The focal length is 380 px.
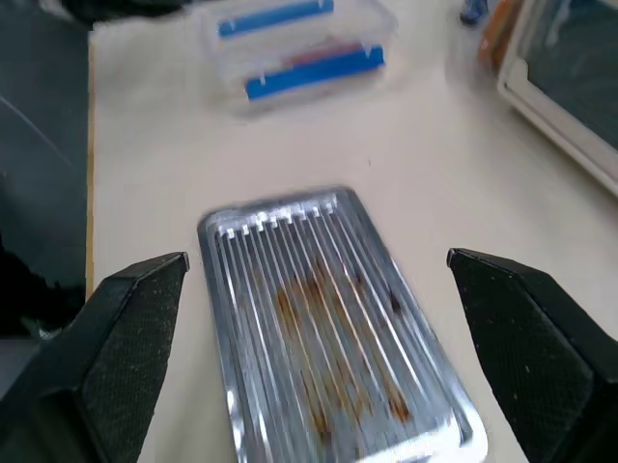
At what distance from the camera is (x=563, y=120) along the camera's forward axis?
322 millimetres

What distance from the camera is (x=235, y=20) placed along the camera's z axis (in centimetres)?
41.1

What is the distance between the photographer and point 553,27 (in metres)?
0.304

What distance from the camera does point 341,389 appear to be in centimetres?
23.6

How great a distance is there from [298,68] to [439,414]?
0.336 meters

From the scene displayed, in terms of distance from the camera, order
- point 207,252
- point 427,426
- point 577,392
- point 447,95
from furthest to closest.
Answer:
point 447,95
point 207,252
point 427,426
point 577,392

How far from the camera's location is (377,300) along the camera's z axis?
26.9 centimetres

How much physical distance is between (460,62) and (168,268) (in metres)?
0.463

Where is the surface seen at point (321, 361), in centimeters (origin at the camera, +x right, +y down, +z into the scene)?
(1.1, 8.4, 24.6)

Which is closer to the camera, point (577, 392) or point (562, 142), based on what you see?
point (577, 392)

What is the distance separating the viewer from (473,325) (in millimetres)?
91

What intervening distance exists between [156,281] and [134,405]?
2.5 centimetres

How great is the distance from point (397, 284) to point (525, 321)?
0.209 m

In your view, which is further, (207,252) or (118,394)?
(207,252)

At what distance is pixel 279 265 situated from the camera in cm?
29.0

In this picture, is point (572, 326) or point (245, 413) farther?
point (245, 413)

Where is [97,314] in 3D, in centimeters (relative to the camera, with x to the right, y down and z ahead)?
(-3.6, 1.4, 6.5)

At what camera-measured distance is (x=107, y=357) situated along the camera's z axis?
60 mm

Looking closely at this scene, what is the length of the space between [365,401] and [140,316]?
0.637 ft

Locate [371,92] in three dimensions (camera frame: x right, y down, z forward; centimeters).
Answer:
(7.5, -15.4, 42.0)

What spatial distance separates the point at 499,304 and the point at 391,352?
0.593ft

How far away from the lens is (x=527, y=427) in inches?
2.71

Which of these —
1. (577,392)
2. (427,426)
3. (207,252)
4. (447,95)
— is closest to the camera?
(577,392)
